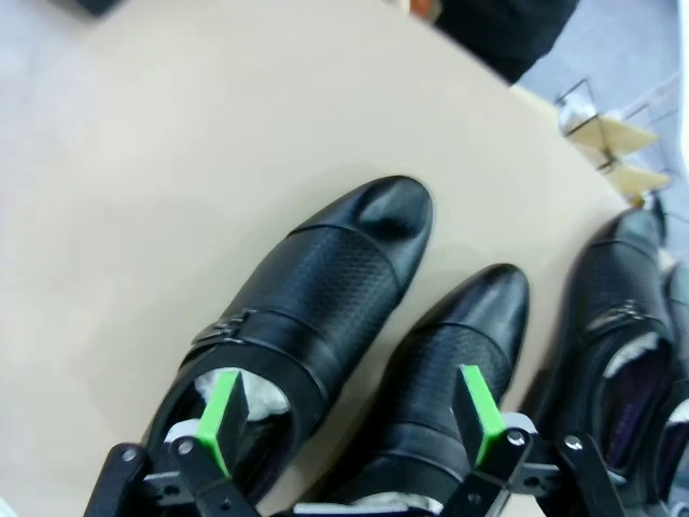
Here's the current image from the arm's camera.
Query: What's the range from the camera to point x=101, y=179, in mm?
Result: 259 millimetres
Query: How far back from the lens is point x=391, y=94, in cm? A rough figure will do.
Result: 31 centimetres
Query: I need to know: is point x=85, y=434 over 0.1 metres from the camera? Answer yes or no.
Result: yes
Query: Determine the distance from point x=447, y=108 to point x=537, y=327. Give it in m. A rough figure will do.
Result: 0.20 metres
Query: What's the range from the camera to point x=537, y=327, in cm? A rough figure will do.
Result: 30 centimetres
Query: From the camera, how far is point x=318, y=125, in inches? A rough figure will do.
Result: 12 inches
